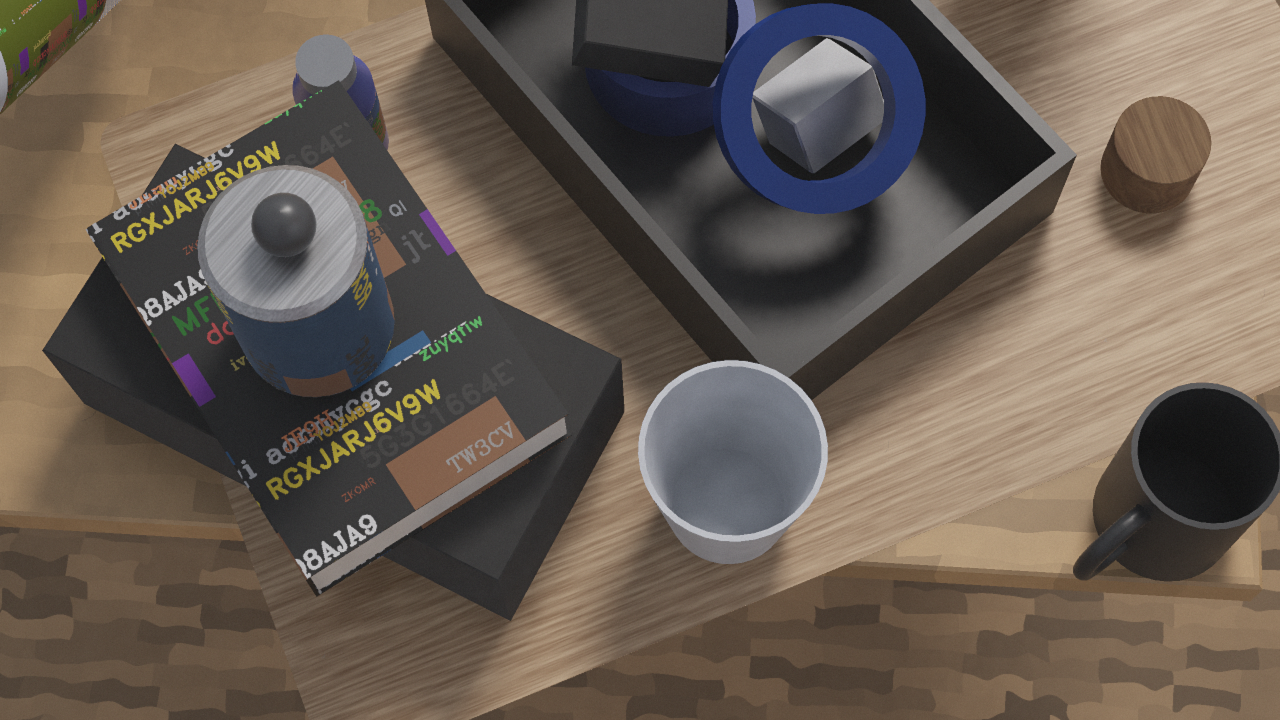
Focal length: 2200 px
Comparing the can @ 302,297 and the mug @ 1193,474, the more distant object is the mug.
The book @ 375,432 lies at a distance from the mug @ 1193,474 of about 429 millimeters.
The camera's distance to the book @ 375,432 comes out to 1043 millimeters.
Taking depth into account, the can @ 302,297 and the ball @ 283,224 are 35 millimeters apart.
In this image, the depth of pixel 970,616 is roughly 1757 millimeters.
In this image, the depth of the ball @ 283,224 is roughly 931 millimeters.
Pixel 677,641 lies at roughly 1753 millimeters from the camera.
